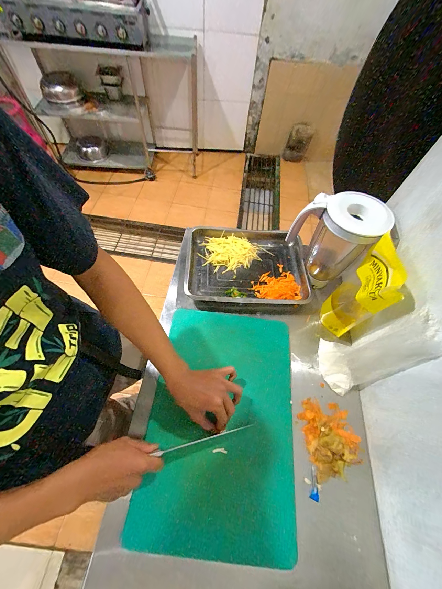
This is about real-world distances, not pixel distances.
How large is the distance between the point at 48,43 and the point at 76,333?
1.788 meters

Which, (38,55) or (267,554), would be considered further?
(38,55)

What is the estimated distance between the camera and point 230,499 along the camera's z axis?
418 mm

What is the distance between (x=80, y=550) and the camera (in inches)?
35.17

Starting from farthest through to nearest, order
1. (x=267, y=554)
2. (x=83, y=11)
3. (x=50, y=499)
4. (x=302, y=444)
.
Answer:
(x=83, y=11) > (x=302, y=444) > (x=267, y=554) > (x=50, y=499)

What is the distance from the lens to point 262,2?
1481 mm

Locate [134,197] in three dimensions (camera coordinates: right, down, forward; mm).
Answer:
(-669, -757, 1778)

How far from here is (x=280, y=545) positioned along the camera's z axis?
1.244ft

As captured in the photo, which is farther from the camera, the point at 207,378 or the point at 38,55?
the point at 38,55

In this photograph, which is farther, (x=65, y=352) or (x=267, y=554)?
(x=267, y=554)

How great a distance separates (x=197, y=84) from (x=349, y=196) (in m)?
1.916

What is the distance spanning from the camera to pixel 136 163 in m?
1.868

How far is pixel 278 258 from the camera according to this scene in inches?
28.00

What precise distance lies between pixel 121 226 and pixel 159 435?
156.7cm

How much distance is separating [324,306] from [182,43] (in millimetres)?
1850

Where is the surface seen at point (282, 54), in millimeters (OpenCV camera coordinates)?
(399, -1570, 1497)

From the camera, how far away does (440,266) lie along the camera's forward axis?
15.17 inches

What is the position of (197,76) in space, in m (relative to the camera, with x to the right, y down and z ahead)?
(-0.176, -1.609, 1.689)

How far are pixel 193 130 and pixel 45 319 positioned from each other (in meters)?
2.193

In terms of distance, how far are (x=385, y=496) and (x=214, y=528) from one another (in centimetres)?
31.1

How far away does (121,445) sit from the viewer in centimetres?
38.4

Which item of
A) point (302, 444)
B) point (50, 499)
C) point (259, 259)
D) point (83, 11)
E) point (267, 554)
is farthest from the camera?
point (83, 11)

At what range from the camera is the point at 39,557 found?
86.9 centimetres
